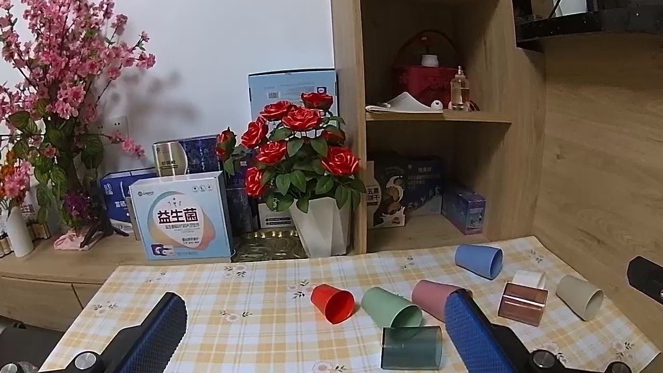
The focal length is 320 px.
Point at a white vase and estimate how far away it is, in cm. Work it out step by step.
Position in the image: (325, 224)
Edge pixels: (298, 231), (349, 224)
Span in pixels = sqrt((349 - 298)^2 + (231 - 224)^2) = 51 px
Actual span ≈ 13.1 cm
Distance from the camera = focal length * actual span / span in pixels = 320 * 13.1 / 51 = 82.2 cm
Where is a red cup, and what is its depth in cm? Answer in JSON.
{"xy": [334, 302], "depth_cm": 58.2}
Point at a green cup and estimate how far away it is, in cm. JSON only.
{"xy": [389, 309], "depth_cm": 50.5}
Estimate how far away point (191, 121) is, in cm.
103.9
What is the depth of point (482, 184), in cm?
90.3
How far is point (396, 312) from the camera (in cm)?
48.8
